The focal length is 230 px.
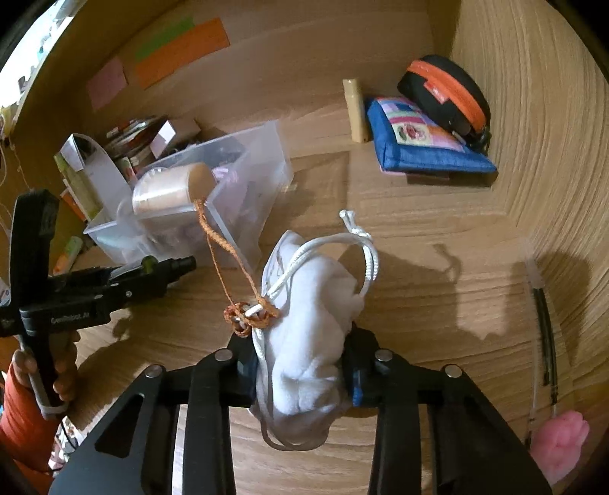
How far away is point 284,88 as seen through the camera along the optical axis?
31.3 centimetres

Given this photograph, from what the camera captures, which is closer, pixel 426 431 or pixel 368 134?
pixel 426 431

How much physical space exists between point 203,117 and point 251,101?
3.95 inches

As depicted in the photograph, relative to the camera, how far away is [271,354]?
82 millimetres

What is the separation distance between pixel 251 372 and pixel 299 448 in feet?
0.139

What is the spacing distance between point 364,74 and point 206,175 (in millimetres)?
288

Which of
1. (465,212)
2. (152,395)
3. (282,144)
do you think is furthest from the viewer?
(282,144)

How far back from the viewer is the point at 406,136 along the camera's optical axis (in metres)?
0.190

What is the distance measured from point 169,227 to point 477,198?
299 millimetres

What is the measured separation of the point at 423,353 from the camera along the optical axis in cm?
11.9

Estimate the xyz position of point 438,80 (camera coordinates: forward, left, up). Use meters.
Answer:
(0.158, -0.138, 0.174)

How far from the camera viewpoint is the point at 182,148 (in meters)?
0.347

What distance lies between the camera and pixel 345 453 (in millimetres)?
91

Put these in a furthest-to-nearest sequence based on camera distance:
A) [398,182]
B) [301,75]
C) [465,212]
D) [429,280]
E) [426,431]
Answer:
1. [301,75]
2. [398,182]
3. [465,212]
4. [429,280]
5. [426,431]

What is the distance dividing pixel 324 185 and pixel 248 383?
23.4 cm

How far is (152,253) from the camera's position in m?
0.219

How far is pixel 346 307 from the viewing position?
95 millimetres

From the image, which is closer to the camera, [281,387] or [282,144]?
[281,387]

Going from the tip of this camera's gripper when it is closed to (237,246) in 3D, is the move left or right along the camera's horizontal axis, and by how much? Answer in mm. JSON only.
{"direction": "left", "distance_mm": 49}

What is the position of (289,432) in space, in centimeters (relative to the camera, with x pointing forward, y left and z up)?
(7.0, 0.5, -6.8)

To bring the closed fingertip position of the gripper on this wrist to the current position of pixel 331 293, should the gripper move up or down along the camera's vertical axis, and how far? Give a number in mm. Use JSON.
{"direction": "up", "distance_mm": 20}

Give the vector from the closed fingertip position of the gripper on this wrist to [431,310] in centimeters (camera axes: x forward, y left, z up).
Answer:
(0.7, -8.6, -0.2)

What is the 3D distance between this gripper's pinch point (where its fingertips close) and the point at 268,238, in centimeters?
11.3

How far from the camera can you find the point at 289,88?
1.022 ft

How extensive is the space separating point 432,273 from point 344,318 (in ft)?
0.331

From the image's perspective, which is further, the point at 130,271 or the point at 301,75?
the point at 301,75

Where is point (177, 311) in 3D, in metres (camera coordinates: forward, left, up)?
(0.186, 0.110, -0.052)
